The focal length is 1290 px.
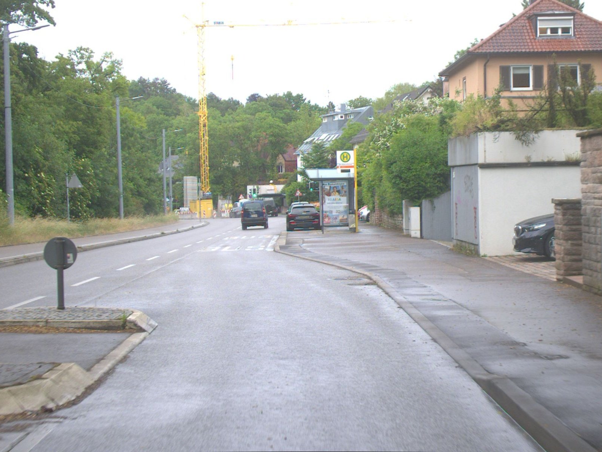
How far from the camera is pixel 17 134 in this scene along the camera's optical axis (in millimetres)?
61624

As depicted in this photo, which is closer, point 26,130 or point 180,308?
point 180,308

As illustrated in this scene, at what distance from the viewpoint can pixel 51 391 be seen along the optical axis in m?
9.59

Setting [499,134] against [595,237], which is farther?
[499,134]

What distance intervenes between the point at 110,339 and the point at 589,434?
23.1 ft

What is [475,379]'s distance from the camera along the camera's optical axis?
11.1 m

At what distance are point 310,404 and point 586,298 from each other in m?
9.70

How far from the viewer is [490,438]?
8356mm

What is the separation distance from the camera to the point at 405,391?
10.4 metres

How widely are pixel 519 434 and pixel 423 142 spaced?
38.4m

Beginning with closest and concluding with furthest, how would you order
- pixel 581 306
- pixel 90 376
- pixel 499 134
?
pixel 90 376
pixel 581 306
pixel 499 134

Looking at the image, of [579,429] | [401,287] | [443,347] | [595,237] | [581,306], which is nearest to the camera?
[579,429]

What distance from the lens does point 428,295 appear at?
1988 centimetres

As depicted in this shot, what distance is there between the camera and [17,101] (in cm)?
6122

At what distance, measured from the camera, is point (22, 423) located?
8.96 metres

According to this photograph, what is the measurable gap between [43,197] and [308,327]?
1886 inches

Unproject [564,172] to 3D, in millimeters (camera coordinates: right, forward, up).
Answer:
(6265, 30537, 1263)

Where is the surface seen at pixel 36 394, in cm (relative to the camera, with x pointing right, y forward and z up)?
(-193, 942, -122)

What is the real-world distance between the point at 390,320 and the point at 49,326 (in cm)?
433

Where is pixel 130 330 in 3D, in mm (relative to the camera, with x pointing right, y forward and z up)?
(-1947, 14750, -1183)

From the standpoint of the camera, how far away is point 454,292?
20414 millimetres

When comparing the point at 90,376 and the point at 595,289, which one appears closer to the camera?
the point at 90,376

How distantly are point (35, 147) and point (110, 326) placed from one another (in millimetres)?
48244
